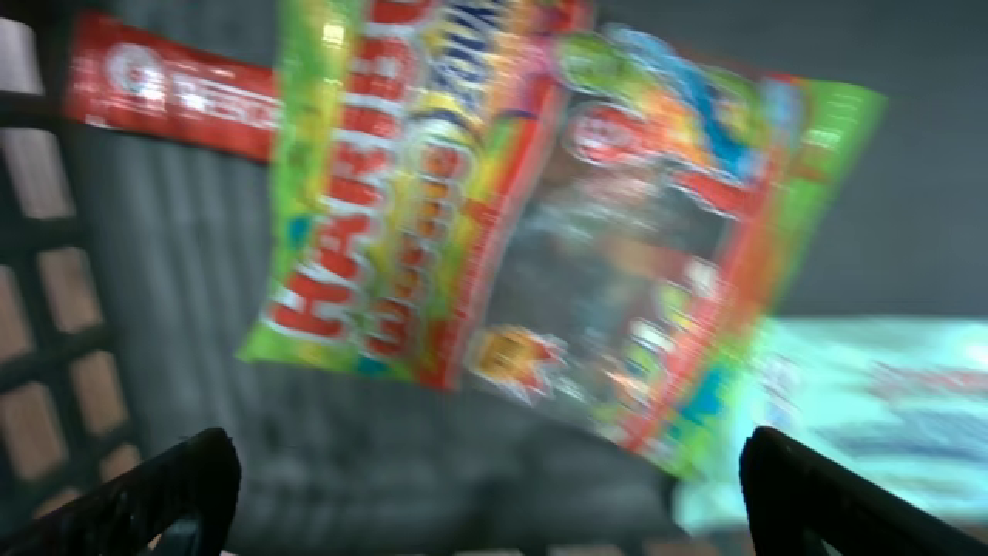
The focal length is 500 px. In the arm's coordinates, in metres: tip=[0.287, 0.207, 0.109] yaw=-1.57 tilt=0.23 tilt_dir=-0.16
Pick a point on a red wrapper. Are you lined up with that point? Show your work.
Red wrapper: pixel (170, 93)
Going straight down, the gripper lands at: (483, 324)
Offset right in the picture ≈ -0.101 m
Offset up in the picture ≈ 0.076 m
Picture right, in the arm's axes = (cos(yaw), sin(yaw)) = (cos(-1.57), sin(-1.57)) = (0.001, -1.000)
Picture up, in the arm's axes = (-sin(yaw), cos(yaw)) = (1.000, 0.001)
Move = offset right · picture right + offset up · picture up = -0.101 · (0.001, -1.000) + 0.076 · (1.000, 0.001) = (0.076, 0.101) m
Target = tip + move = (0.287, 0.207) + (0.076, 0.101) = (0.363, 0.308) m
Distance to move = √(0.076² + 0.101²) = 0.126 m
Lined up (within 0.02 m)? 0.126 ≥ 0.02, so no
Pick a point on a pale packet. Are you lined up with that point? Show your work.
Pale packet: pixel (865, 417)
Going straight down, the gripper lands at: (483, 324)
Offset right in the picture ≈ 0.136 m
Offset up in the picture ≈ -0.031 m
Picture right, in the arm's axes = (cos(yaw), sin(yaw)) = (cos(-1.57), sin(-1.57)) = (0.001, -1.000)
Picture up, in the arm's axes = (-sin(yaw), cos(yaw)) = (1.000, 0.001)
Move = offset right · picture right + offset up · picture up = 0.136 · (0.001, -1.000) + (-0.031) · (1.000, 0.001) = (-0.031, -0.136) m
Target = tip + move = (0.287, 0.207) + (-0.031, -0.136) = (0.256, 0.071) m
Distance to move = √((-0.031)² + (-0.136)²) = 0.139 m
Lined up (within 0.02 m)? 0.139 ≥ 0.02, so no
